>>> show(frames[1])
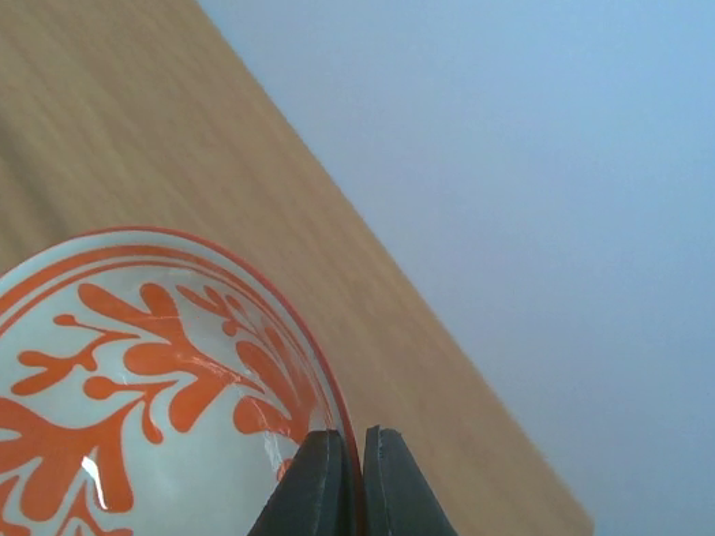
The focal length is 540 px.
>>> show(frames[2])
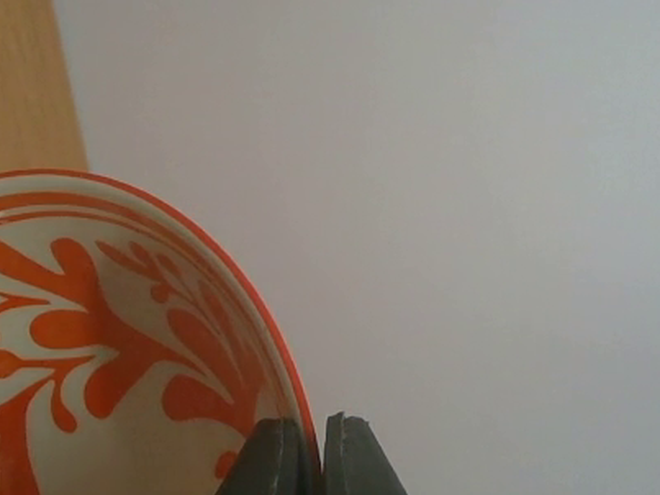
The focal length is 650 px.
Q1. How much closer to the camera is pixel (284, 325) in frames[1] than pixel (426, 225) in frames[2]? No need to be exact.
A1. 354 millimetres.

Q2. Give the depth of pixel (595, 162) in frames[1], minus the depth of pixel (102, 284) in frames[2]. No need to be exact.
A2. 284 millimetres.

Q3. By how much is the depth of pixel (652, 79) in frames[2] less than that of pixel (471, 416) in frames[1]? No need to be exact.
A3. 119 millimetres.

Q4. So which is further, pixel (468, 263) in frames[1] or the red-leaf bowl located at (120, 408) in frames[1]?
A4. Pixel (468, 263) in frames[1].

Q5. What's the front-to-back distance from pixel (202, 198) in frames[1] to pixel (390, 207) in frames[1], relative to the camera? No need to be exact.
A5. ~109 millimetres.

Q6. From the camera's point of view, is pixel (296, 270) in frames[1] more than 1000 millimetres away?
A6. No.

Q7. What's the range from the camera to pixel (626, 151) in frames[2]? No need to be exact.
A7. ~451 millimetres.

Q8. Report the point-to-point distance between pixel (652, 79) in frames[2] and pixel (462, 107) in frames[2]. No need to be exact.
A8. ~127 millimetres.

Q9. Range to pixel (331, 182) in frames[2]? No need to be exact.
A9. ~483 millimetres.

